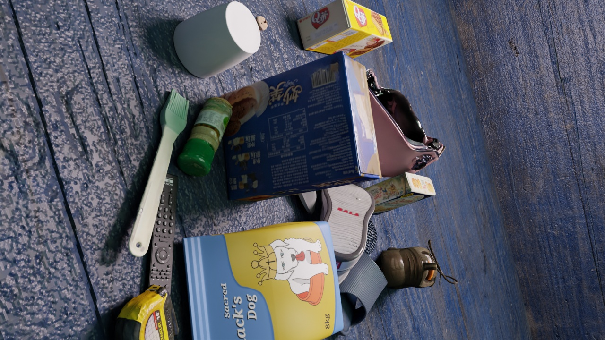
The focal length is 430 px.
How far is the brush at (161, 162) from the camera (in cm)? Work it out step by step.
Edge pixels: (179, 94), (139, 256)
Actual size across the view ≈ 19.1 cm
Size in the image = sqrt((179 - 139)^2 + (256 - 94)^2) = 167 px
Distance = focal length * actual size / size in the image = 430 * 19.1 / 167 = 49.2 cm
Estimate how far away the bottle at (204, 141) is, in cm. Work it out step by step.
Edge pixels: (224, 99), (188, 175)
Actual size across the view ≈ 10.8 cm
Size in the image = sqrt((224 - 188)^2 + (175 - 99)^2) = 84 px
Distance = focal length * actual size / size in the image = 430 * 10.8 / 84 = 55.3 cm
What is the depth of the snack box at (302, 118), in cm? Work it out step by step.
Edge pixels: (223, 142), (373, 116)
Actual size across the view ≈ 20.5 cm
Size in the image = sqrt((373 - 223)^2 + (142 - 116)^2) = 152 px
Distance = focal length * actual size / size in the image = 430 * 20.5 / 152 = 58.0 cm
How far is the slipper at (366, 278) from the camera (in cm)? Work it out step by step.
Edge pixels: (370, 221), (342, 335)
Actual size across the view ≈ 22.2 cm
Size in the image = sqrt((370 - 342)^2 + (335 - 221)^2) = 117 px
Distance = focal length * actual size / size in the image = 430 * 22.2 / 117 = 81.6 cm
